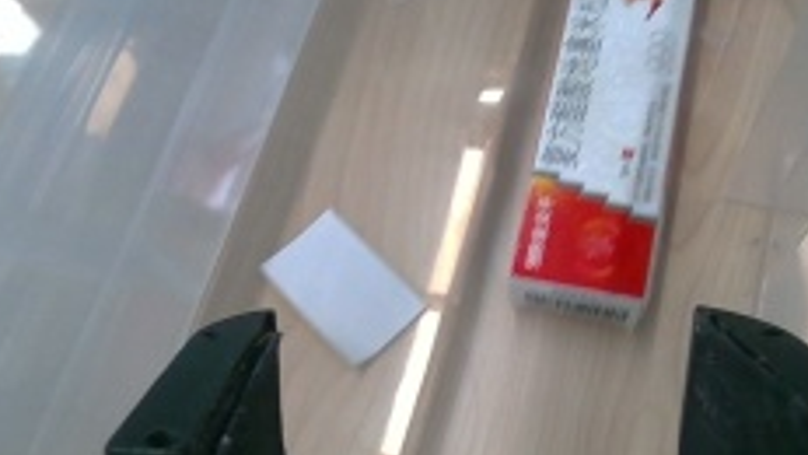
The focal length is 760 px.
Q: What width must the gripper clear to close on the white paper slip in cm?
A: 3 centimeters
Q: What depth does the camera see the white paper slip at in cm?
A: 26 centimeters
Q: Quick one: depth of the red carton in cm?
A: 23 centimeters
